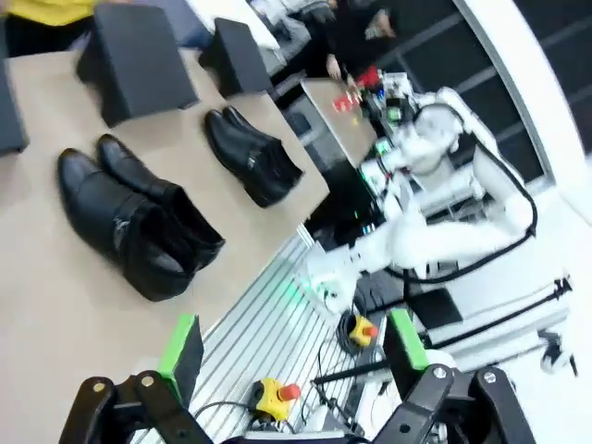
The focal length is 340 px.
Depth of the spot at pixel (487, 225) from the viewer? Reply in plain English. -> The range from the camera to the spot at pixel (487, 225) is 819 millimetres.
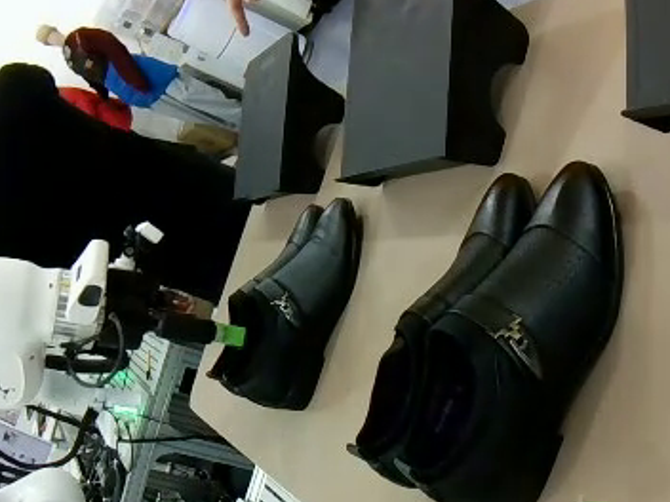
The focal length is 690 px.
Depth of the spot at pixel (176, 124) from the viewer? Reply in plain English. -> The range from the camera to the spot at pixel (176, 124) is 5090 millimetres.
